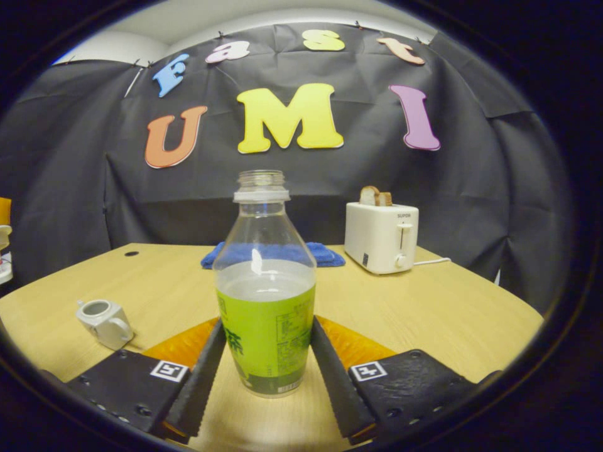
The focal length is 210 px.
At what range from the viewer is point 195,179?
2.230 feet

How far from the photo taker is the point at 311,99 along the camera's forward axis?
1.936 ft

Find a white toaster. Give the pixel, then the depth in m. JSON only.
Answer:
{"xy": [381, 235], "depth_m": 0.399}

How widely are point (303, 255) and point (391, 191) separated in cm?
58.5

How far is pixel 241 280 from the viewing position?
10.0 cm

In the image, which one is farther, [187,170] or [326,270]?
[187,170]

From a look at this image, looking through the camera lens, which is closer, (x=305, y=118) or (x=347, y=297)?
(x=347, y=297)

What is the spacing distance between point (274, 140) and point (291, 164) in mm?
120

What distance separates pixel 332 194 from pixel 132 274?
24.74 inches

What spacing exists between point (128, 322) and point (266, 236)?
0.231 metres

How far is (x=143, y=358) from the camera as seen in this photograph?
0.169ft

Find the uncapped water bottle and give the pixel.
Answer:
(265, 302)

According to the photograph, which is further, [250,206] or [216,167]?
[216,167]

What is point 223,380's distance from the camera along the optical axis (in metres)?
0.129

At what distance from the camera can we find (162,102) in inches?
26.89

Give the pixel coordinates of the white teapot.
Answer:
(103, 321)

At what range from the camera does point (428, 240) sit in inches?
23.83

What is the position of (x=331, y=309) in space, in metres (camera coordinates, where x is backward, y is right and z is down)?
(-0.290, 0.052, 0.146)

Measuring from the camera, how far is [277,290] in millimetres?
99

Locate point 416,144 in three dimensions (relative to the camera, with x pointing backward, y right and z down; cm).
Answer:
(-53.4, 39.1, -29.9)

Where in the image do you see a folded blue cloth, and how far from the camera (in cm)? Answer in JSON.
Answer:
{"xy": [271, 253], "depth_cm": 10.7}
